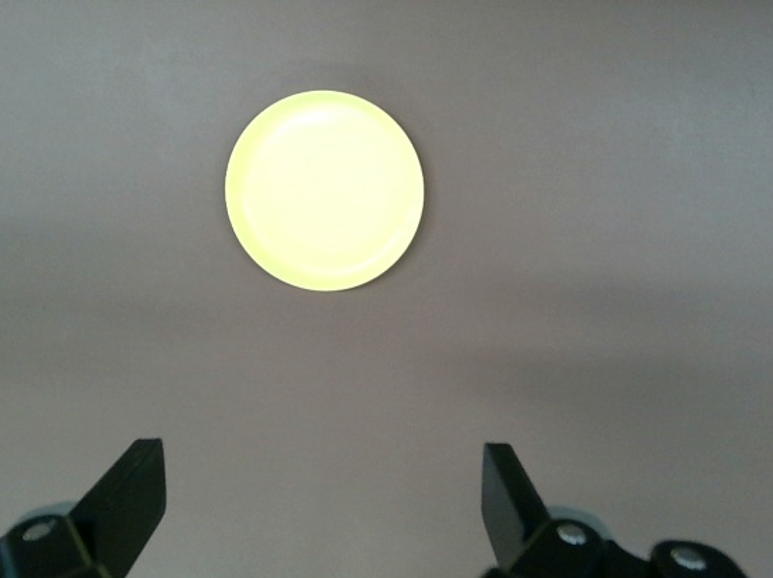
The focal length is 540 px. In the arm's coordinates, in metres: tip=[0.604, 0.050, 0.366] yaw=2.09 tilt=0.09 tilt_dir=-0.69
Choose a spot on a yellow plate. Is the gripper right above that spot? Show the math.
Yellow plate: at (323, 178)
Where the gripper would land: (380, 265)
Error right in the image ≈ -0.054 m
Error up in the image ≈ 0.084 m
Image right, in the arm's axes = (cos(yaw), sin(yaw)) = (cos(2.09), sin(2.09)) = (-0.496, 0.868)
Image up, in the arm's axes = (-sin(yaw), cos(yaw)) = (-0.868, -0.496)
Move = error right × image right + error up × image up = -0.054 × (-0.496, 0.868) + 0.084 × (-0.868, -0.496) = (-0.046, -0.089) m
Target = tip + move = (0.604, 0.050) + (-0.046, -0.089) = (0.558, -0.039) m
Length of the move = √((-0.046)² + (-0.089)²) = 0.100 m
Lined up (within 0.02 m)? 0.100 ≥ 0.02, so no
